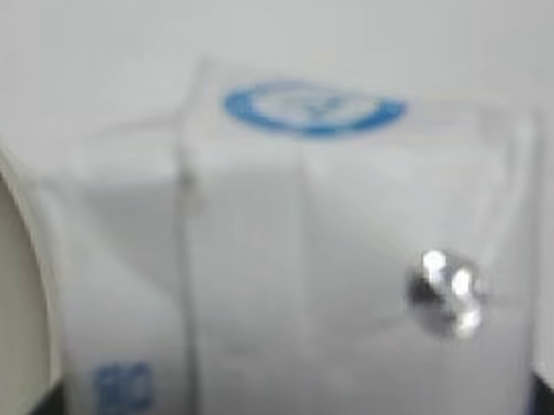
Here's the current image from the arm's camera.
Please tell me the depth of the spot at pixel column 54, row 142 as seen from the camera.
31.4 cm
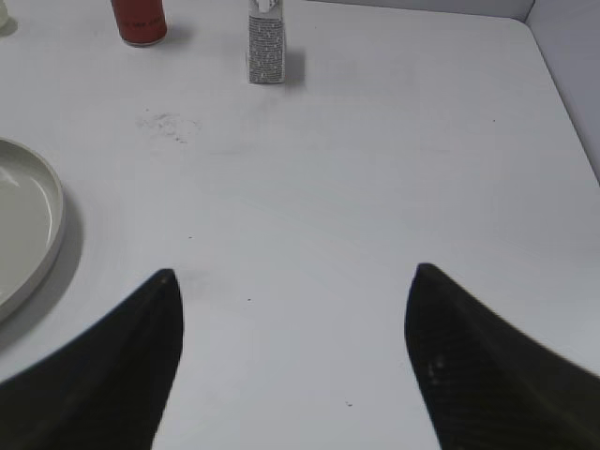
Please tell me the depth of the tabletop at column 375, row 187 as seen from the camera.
41.5 cm
